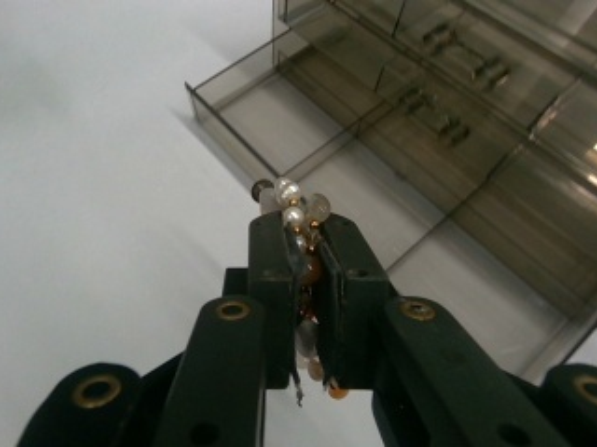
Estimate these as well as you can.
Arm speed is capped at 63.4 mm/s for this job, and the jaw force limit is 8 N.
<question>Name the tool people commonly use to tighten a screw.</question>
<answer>a screwdriver</answer>
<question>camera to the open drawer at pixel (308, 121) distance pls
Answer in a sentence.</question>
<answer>The open drawer at pixel (308, 121) is at a depth of 248 millimetres.</answer>
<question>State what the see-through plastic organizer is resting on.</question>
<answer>a white surface</answer>
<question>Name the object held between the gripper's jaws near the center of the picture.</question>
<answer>a beaded bracelet or string of beads</answer>
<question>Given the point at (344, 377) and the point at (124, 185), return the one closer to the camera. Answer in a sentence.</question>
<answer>In the depth comparison of the point at (344, 377) and the point at (124, 185), the closer one is the point at (344, 377).</answer>
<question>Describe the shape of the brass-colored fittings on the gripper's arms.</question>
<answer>They are round, like small rings.</answer>
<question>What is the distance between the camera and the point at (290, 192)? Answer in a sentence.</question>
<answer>From the lens, the point at (290, 192) is about 124 millimetres away.</answer>
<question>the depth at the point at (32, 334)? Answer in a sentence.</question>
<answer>The range from the camera to the point at (32, 334) is 185 millimetres.</answer>
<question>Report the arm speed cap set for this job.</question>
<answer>The arm speed is capped at 63.4 mm/s.</answer>
